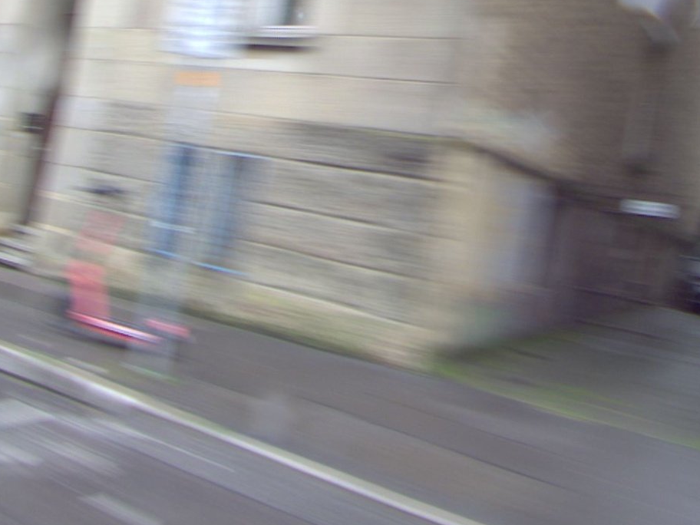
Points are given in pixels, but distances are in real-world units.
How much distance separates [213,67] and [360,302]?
251cm

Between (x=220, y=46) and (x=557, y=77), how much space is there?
15.2 feet

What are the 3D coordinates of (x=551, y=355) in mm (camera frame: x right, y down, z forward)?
(2359, 1043, 8807)

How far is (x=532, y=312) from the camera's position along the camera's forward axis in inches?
351

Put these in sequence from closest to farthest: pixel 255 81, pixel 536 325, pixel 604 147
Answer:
1. pixel 255 81
2. pixel 536 325
3. pixel 604 147

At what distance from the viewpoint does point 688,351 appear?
411 inches

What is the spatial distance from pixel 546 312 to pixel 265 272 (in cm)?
380

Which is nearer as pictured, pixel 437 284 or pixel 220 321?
pixel 437 284

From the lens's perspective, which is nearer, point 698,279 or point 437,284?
point 437,284

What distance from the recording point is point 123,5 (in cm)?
917

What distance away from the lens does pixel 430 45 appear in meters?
6.71

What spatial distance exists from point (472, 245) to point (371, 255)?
1055mm

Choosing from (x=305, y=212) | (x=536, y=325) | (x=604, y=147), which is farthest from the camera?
(x=604, y=147)

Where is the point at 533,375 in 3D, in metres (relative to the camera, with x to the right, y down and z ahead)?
(1.93, 1.14, 7.90)

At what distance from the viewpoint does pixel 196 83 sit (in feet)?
27.4

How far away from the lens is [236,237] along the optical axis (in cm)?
807

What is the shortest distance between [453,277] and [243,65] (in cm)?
311

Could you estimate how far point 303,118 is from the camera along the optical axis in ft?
24.6

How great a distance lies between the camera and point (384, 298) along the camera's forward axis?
6.79 metres

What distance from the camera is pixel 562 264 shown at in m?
9.57

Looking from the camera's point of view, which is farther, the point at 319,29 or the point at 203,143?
the point at 203,143

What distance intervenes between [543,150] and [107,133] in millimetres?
5157

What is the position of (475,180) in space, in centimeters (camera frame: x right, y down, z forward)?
(120, -75, 713)
